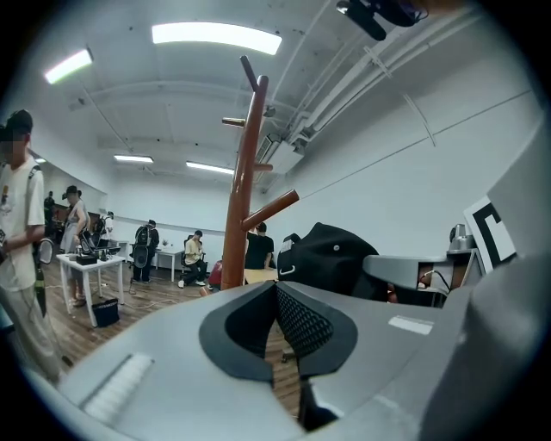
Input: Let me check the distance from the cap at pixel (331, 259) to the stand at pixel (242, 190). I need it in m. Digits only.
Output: 0.16
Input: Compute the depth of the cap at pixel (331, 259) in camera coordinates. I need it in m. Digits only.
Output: 0.16
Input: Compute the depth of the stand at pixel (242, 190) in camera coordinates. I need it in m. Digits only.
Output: 0.18
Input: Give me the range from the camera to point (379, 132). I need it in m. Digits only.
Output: 1.17
